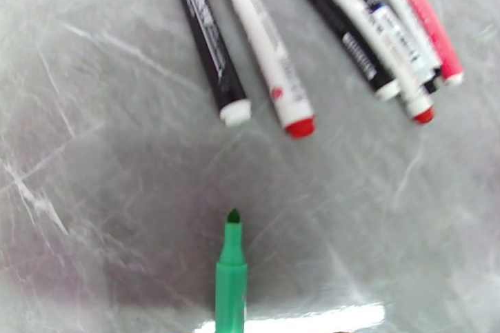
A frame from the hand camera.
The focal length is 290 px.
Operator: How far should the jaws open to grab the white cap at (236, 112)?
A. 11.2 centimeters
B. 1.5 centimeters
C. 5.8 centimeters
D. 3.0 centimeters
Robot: B
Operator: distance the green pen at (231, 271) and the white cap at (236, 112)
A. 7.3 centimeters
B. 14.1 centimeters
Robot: A
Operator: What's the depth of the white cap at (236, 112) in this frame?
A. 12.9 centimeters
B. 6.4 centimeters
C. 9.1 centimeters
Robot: A
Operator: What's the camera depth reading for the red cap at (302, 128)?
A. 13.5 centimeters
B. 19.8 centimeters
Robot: A
